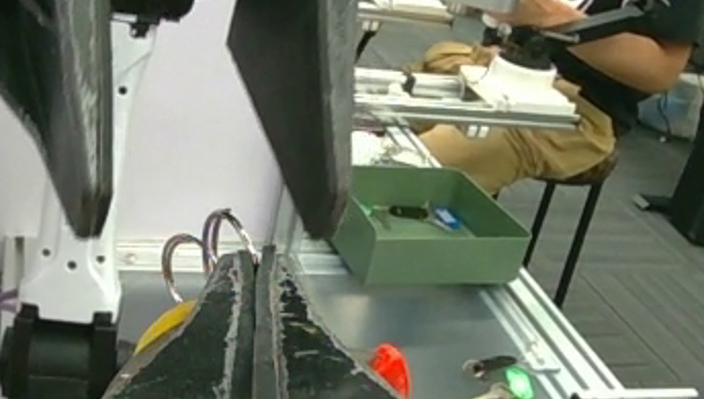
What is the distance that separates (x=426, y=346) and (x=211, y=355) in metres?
0.805

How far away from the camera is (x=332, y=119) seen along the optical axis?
0.168 m

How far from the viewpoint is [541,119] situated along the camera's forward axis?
1534 millimetres

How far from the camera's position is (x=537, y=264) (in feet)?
8.211

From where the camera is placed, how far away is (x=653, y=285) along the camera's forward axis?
9.586 ft

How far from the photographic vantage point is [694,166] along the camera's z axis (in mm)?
3391

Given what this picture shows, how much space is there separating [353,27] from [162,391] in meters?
0.101

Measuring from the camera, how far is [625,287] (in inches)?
112.49

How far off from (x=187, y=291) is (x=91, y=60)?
76.7cm

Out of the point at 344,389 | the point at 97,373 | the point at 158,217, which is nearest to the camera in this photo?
the point at 344,389

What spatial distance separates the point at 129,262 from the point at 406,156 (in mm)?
505

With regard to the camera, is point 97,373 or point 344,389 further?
point 97,373

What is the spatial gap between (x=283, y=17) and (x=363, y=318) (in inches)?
29.32

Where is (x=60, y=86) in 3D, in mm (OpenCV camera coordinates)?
(-52, -20, 153)

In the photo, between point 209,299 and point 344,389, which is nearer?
point 344,389

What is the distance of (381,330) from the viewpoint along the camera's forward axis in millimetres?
900

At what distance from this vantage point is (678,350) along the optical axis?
8.497 feet

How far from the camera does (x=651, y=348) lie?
2.572m

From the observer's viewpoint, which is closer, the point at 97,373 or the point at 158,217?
the point at 97,373

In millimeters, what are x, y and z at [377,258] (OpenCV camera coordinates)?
(24, 62, 945)

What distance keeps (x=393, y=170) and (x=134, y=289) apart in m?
0.380

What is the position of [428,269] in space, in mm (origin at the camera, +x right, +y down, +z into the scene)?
(80, 75, 975)

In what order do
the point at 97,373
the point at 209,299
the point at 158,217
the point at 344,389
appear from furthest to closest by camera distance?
the point at 158,217 > the point at 97,373 > the point at 209,299 > the point at 344,389
